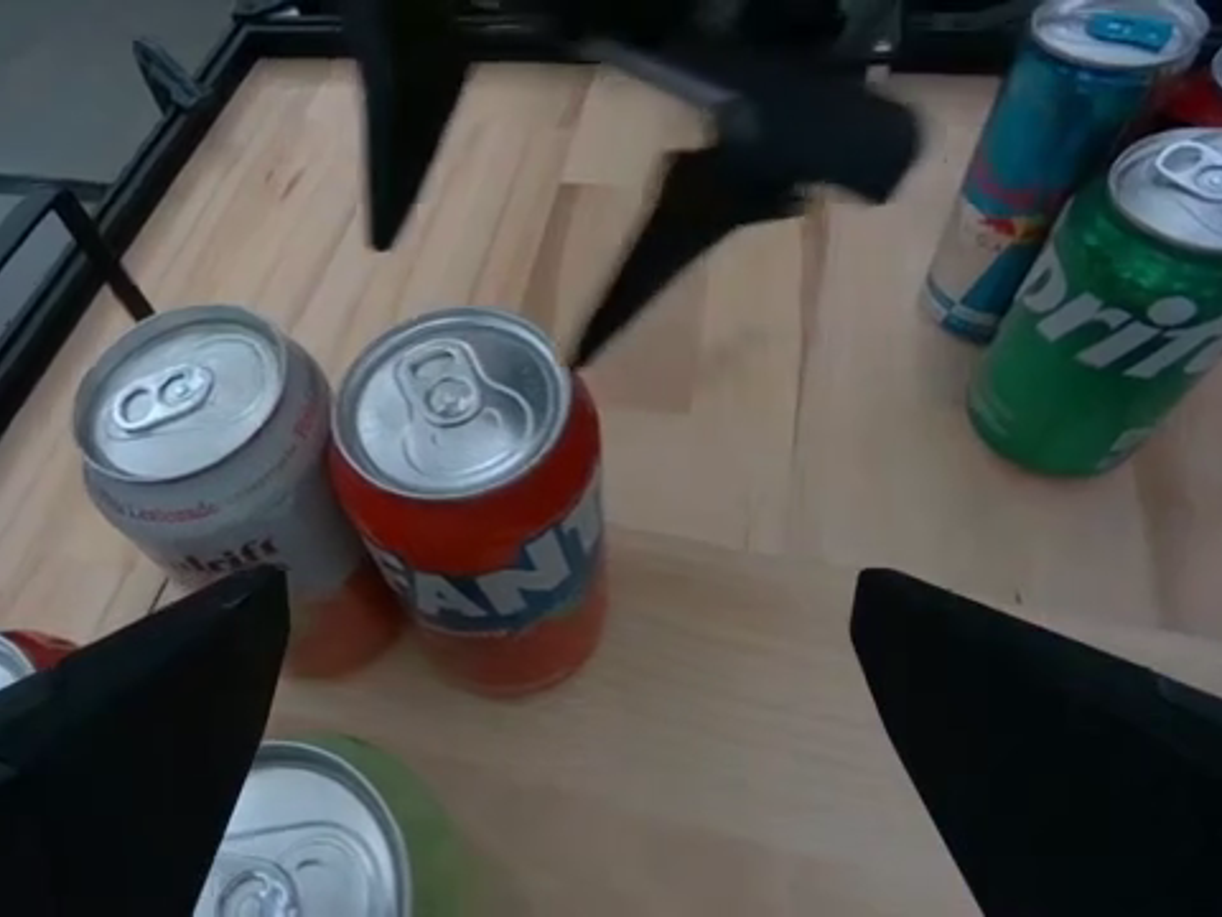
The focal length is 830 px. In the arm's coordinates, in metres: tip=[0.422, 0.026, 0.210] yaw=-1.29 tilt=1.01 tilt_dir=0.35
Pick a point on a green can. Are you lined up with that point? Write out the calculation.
Green can: at (1169, 263)
Spot straight below the gripper: (610, 875)
Error right in the picture ~ 0.180 m
Error up in the picture ~ 0.145 m
Picture right, in the arm's axes = (cos(yaw), sin(yaw)) = (cos(-1.29), sin(-1.29)) = (0.277, -0.961)
Picture up, in the arm's axes = (-sin(yaw), cos(yaw)) = (0.961, 0.277)
Move = error right * picture right + error up * picture up = 0.180 * (0.277, -0.961) + 0.145 * (0.961, 0.277) = (0.189, -0.133) m
New position = tip + move = (0.422, 0.026) + (0.189, -0.133) = (0.611, -0.107) m
Distance to move = sqrt(0.189**2 + (-0.133)**2) = 0.231 m
Lined up (within 0.02 m)? 0.231 >= 0.02, so no
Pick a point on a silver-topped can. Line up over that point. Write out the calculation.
Silver-topped can: at (467, 429)
Spot straight below the gripper: (610, 875)
Error right in the picture ~ -0.023 m
Error up in the picture ~ 0.065 m
Picture right, in the arm's axes = (cos(yaw), sin(yaw)) = (cos(-1.29), sin(-1.29)) = (0.277, -0.961)
Picture up, in the arm's axes = (-sin(yaw), cos(yaw)) = (0.961, 0.277)
Move = error right * picture right + error up * picture up = -0.023 * (0.277, -0.961) + 0.065 * (0.961, 0.277) = (0.056, 0.040) m
New position = tip + move = (0.422, 0.026) + (0.056, 0.040) = (0.478, 0.066) m
Distance to move = sqrt(0.056**2 + 0.040**2) = 0.069 m
Lined up already (within 0.02 m)? 0.069 >= 0.02, so no
